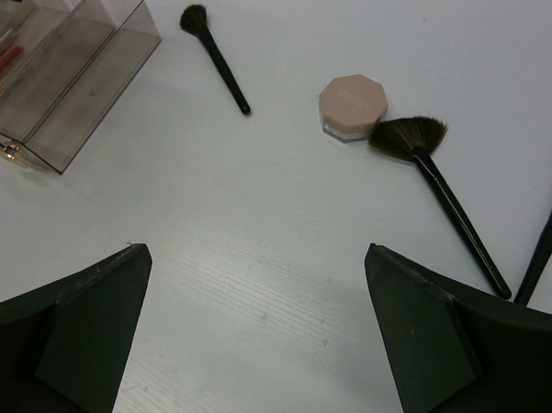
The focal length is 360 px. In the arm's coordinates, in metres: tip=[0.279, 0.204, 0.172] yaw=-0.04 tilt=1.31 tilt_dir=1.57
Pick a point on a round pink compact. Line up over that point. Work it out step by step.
Round pink compact: at (354, 106)
Going straight down, the gripper lands at: (285, 315)
Gap right in the image ≈ 0.075 m
Gap up in the image ≈ 0.191 m
Image right, in the arm's axes = (cos(yaw), sin(yaw)) = (cos(-0.04), sin(-0.04)) = (0.999, -0.040)
Image up, in the arm's axes = (-sin(yaw), cos(yaw)) = (0.040, 0.999)
Move = gap right * image right + gap up * image up = 0.075 * (0.999, -0.040) + 0.191 * (0.040, 0.999) = (0.083, 0.188) m
Goal = tip + move = (0.279, 0.204) + (0.083, 0.188) = (0.362, 0.392) m
Length of the move = sqrt(0.083^2 + 0.188^2) = 0.206 m
Already lined up (within 0.02 m)? 0.206 >= 0.02, so no
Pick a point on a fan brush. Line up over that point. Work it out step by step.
Fan brush: at (433, 179)
Going straight down, the gripper lands at: (285, 315)
Gap right in the image ≈ 0.139 m
Gap up in the image ≈ 0.115 m
Image right, in the arm's axes = (cos(yaw), sin(yaw)) = (cos(-0.04), sin(-0.04)) = (0.999, -0.040)
Image up, in the arm's axes = (-sin(yaw), cos(yaw)) = (0.040, 0.999)
Move = gap right * image right + gap up * image up = 0.139 * (0.999, -0.040) + 0.115 * (0.040, 0.999) = (0.143, 0.109) m
Goal = tip + move = (0.279, 0.204) + (0.143, 0.109) = (0.422, 0.313) m
Length of the move = sqrt(0.143^2 + 0.109^2) = 0.180 m
Already lined up (within 0.02 m)? 0.180 >= 0.02, so no
